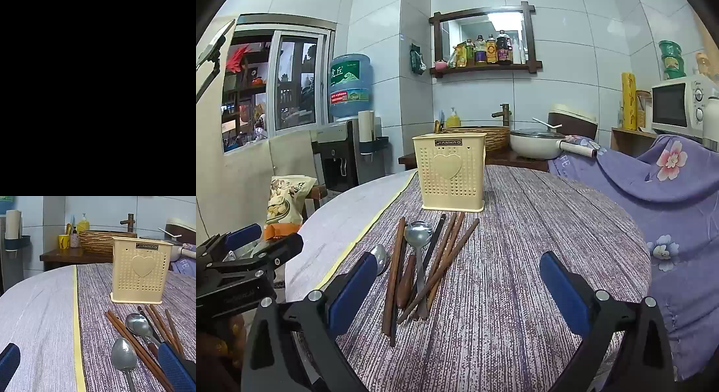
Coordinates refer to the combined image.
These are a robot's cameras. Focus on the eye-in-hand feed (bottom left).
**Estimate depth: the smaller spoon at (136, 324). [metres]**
around 0.299m

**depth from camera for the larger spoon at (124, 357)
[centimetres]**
around 21.9cm

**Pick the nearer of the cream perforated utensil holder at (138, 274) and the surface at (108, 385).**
the surface at (108, 385)

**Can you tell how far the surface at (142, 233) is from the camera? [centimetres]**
around 129.1cm

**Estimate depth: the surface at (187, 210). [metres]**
around 1.150m

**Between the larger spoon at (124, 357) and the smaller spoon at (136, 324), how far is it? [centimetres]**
around 9.2cm

